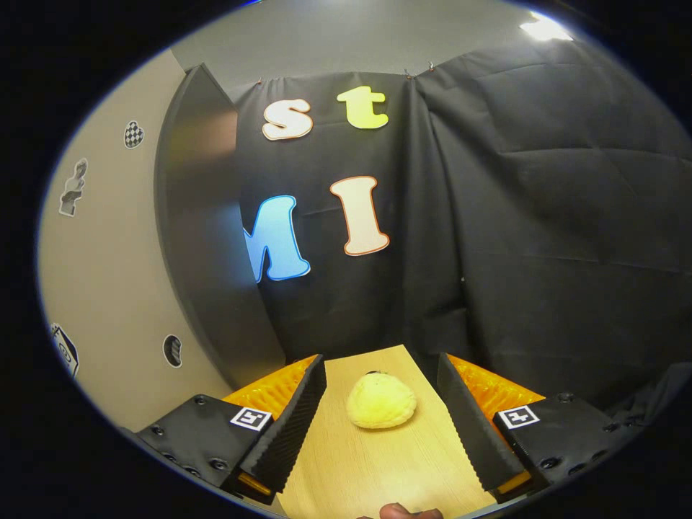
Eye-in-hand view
Which one is more distant from the lens: the spot at 500,246 or the spot at 213,207? Return JSON. Answer: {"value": "spot at 500,246"}
The spot at 333,203 — depth, in cm? Return JSON. Answer: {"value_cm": 79.7}
The spot at 565,328 is how far from the camera, in cm? Return JSON. Answer: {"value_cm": 40.0}
Next: the spot at 246,314 or the spot at 293,125, which is closer to the camera? Return JSON. Answer: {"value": "spot at 246,314"}
Compute the depth of the spot at 391,313 in camera coordinates. Answer in cm. Return JSON. Answer: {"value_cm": 85.5}
